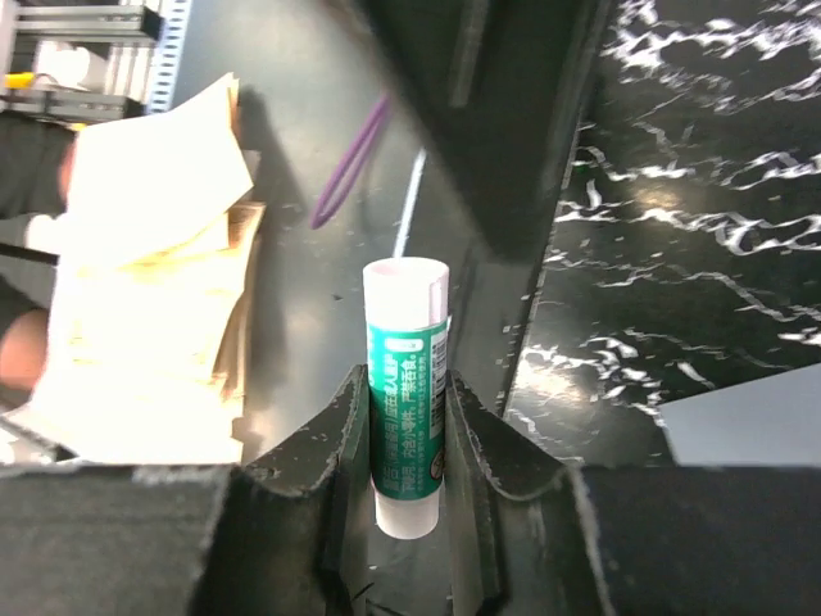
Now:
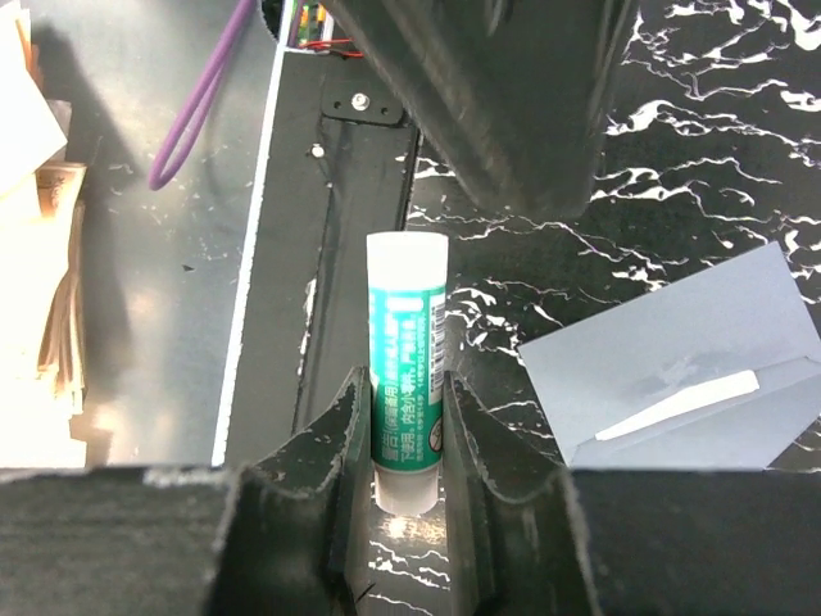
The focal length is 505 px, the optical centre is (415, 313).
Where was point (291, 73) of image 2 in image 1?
hidden
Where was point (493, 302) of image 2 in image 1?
[633, 354]
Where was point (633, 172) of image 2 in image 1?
[813, 220]
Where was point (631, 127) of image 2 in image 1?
[815, 169]
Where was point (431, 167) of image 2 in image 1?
[574, 211]
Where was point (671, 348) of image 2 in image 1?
out of view
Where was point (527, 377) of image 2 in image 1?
[666, 440]
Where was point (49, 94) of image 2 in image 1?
[244, 145]
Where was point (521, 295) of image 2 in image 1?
[665, 350]
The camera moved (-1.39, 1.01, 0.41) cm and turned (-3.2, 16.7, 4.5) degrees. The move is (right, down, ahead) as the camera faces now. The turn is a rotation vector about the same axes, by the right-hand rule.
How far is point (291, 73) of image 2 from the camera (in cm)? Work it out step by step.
In image 1: hidden, so can't triangulate
Depth ≈ 42.4 cm
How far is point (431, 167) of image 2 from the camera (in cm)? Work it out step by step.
In image 1: (574, 211)
Lens distortion: small
Without the rotation = (574, 211) rotated by (3.2, -16.7, -4.5) degrees = (414, 180)
Disparity in x = 414 − 431 = -17 px
Pixels from centre = 414 − 415 = -1 px
Depth = (focal length × move right − pixels from centre × move ahead) / disparity = (505 × (-1.39) − (-1) × 0.41) / (-17) = (-701.95 − (-0.41)) / (-17) = -701.54 / (-17) = 41.3 cm
